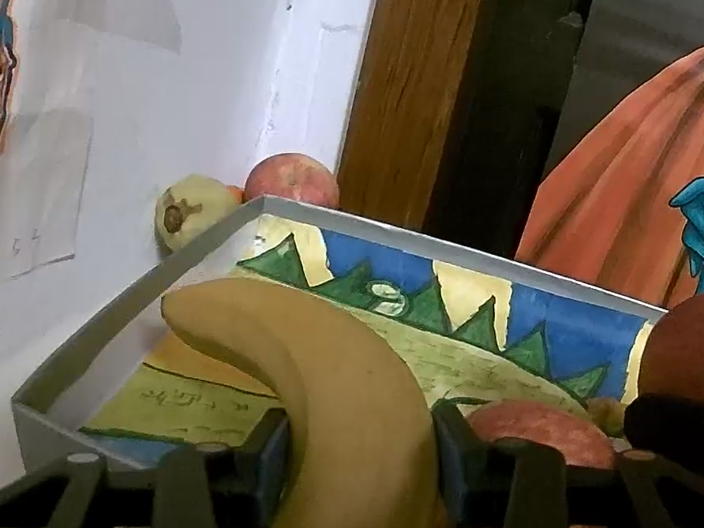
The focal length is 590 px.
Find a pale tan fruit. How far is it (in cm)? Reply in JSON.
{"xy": [189, 207], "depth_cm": 33.2}
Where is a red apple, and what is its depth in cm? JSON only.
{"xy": [290, 174], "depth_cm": 39.5}
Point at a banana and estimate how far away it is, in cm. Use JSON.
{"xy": [356, 513], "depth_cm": 11.6}
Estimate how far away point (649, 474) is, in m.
0.088
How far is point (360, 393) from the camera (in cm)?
14.6
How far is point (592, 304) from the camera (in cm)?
36.9
